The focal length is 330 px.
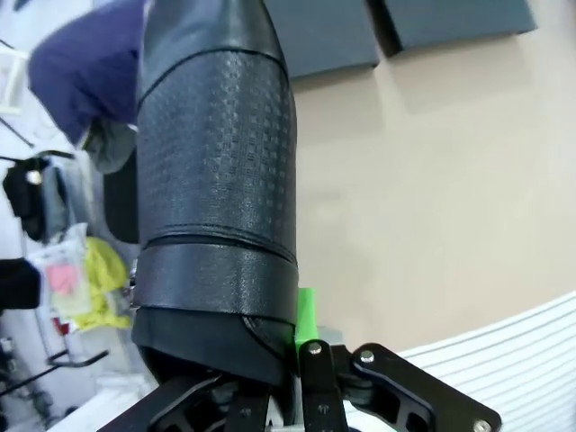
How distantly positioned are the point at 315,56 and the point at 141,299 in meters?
0.303

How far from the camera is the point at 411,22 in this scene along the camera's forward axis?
0.985 ft

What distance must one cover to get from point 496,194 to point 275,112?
0.362 m

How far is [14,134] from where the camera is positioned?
4.795 feet

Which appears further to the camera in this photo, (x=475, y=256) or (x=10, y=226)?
(x=10, y=226)

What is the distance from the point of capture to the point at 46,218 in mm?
1245

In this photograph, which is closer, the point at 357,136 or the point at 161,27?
the point at 161,27

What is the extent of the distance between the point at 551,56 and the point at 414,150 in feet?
0.988

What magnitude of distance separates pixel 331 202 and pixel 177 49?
294mm

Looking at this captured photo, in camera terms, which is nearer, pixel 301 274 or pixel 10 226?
pixel 301 274

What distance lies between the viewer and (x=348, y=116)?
14.95 inches

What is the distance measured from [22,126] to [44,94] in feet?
4.279

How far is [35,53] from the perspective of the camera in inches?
22.61

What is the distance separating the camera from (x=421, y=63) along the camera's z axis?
366 mm

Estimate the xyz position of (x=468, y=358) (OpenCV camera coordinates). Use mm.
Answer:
(239, 186, 371)

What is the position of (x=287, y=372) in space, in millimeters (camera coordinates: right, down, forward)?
(-1, 51, 103)

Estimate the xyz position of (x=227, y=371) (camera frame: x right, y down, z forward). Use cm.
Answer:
(-2.0, 4.6, 9.3)

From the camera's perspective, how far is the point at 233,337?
9.6cm

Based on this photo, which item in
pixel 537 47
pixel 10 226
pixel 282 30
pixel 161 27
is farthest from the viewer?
pixel 10 226

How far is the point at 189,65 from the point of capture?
0.350ft

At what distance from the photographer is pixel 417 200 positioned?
0.373 meters

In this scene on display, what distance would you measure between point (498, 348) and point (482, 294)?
90 millimetres

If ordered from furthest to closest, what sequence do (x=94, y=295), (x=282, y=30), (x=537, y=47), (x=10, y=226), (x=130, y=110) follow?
(x=10, y=226)
(x=94, y=295)
(x=130, y=110)
(x=537, y=47)
(x=282, y=30)
